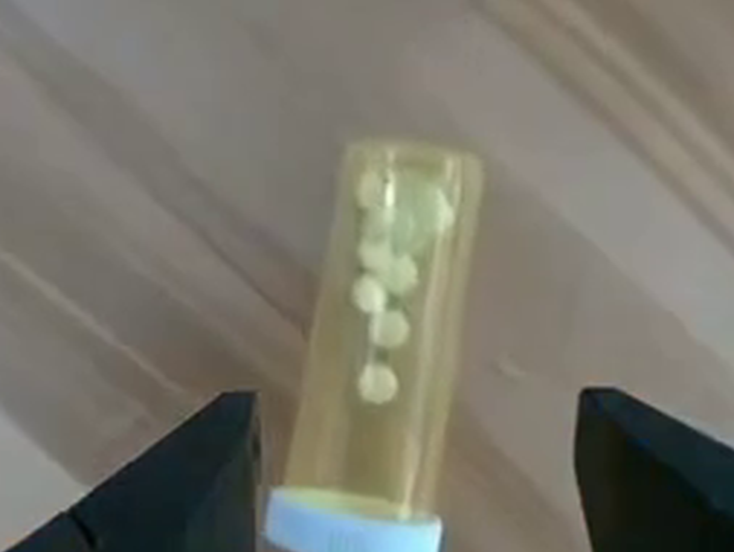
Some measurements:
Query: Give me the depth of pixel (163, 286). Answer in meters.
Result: roughly 0.160 meters
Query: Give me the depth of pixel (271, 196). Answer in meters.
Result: roughly 0.160 meters
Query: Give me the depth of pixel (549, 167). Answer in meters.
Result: roughly 0.161 meters
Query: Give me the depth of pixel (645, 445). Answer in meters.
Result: roughly 0.089 meters
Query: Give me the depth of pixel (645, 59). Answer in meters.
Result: roughly 0.161 meters
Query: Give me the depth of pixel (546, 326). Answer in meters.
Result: roughly 0.160 meters
